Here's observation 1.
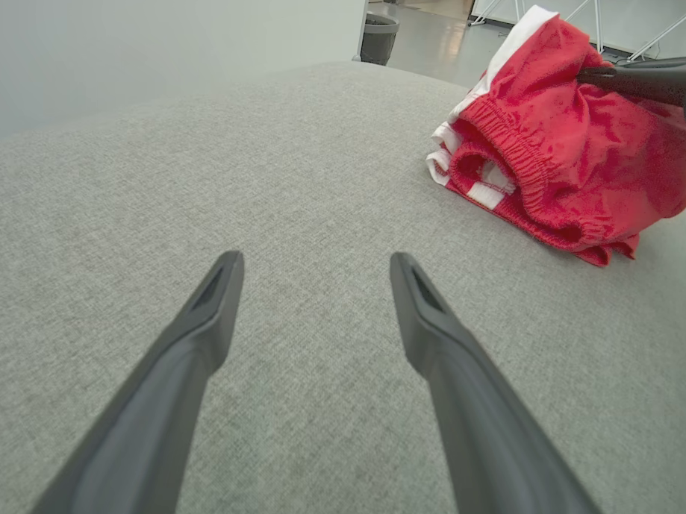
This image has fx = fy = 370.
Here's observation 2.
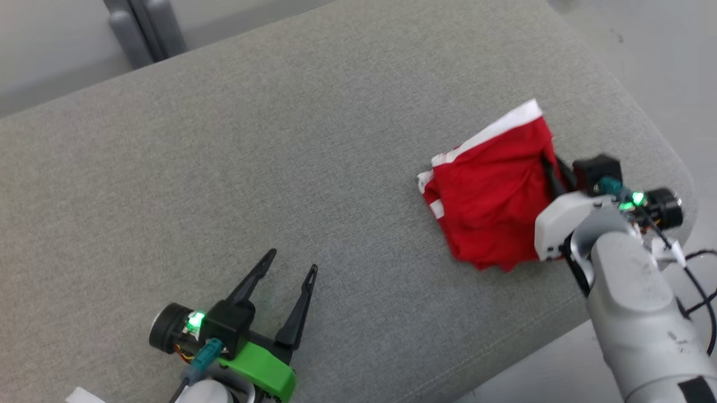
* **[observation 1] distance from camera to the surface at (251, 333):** 0.15 meters.
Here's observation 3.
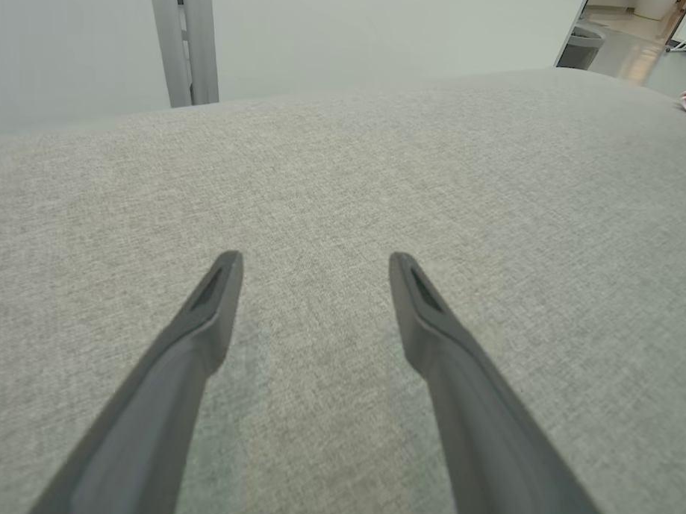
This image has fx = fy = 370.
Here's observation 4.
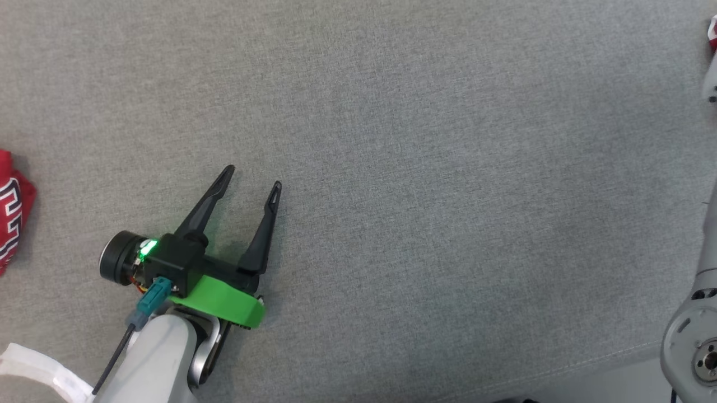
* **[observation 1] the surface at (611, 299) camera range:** 0.23 meters.
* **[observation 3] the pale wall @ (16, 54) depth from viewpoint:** 0.37 meters.
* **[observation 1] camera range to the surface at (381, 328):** 0.17 meters.
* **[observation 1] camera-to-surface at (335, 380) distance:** 0.14 meters.
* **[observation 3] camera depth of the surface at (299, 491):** 0.10 meters.
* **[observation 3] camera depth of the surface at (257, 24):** 0.52 meters.
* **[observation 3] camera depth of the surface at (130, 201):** 0.16 meters.
